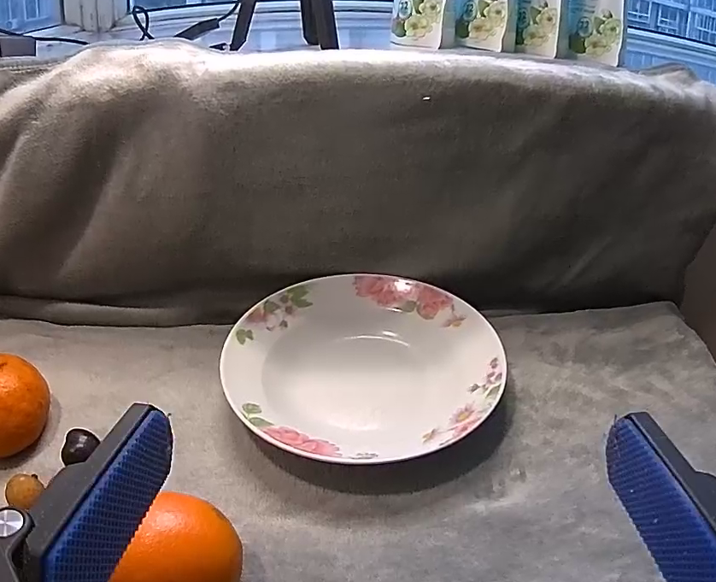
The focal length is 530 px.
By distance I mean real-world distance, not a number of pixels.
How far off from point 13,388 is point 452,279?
32.5cm

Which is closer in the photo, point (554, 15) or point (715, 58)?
point (554, 15)

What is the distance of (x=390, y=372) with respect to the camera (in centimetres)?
35.7

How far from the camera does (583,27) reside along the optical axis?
472 mm

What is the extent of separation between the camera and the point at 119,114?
12.94 inches

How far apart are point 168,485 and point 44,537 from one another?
0.231 metres

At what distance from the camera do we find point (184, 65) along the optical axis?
32.8 centimetres

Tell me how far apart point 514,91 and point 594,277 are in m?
0.171

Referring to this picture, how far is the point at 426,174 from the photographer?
0.360 meters

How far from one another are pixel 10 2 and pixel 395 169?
3.070ft

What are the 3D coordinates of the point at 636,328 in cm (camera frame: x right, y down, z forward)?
(22.8, 3.3, 39.0)

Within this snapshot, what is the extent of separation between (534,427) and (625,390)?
81 mm

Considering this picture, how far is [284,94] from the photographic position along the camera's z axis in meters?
0.328

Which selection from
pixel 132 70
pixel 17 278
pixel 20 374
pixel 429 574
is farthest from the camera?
pixel 17 278

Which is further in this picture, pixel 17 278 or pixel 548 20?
pixel 548 20

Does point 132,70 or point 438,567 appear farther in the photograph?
point 132,70

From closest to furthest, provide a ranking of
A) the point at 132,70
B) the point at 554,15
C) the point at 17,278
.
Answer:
the point at 132,70
the point at 17,278
the point at 554,15

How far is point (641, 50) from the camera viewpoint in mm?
1019

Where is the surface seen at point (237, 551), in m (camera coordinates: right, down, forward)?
(-0.054, 0.115, 0.208)

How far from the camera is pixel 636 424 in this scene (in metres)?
0.096

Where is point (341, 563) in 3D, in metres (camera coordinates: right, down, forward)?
(-0.010, 0.137, 0.239)

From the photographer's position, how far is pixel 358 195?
36.3 centimetres

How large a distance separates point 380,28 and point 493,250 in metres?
0.806
